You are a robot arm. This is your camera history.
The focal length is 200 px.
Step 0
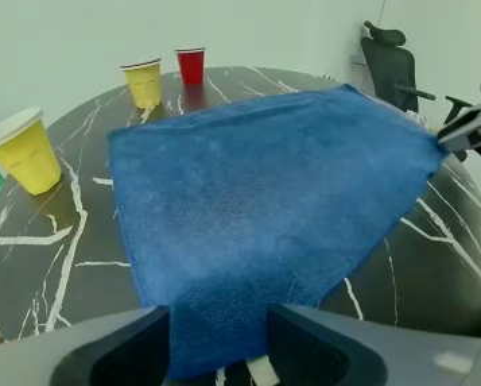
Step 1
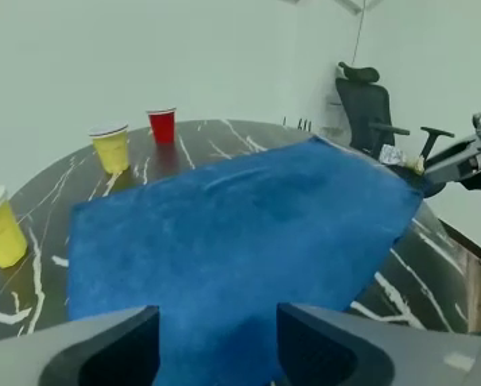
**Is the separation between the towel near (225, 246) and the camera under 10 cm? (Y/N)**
N

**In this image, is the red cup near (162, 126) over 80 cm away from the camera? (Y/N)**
N

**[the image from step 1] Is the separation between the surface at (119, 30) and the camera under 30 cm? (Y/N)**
N

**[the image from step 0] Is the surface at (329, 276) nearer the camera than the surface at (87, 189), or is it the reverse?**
the surface at (329, 276)

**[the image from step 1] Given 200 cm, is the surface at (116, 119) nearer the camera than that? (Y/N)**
Y

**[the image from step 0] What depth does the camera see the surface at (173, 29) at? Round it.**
about 70 cm

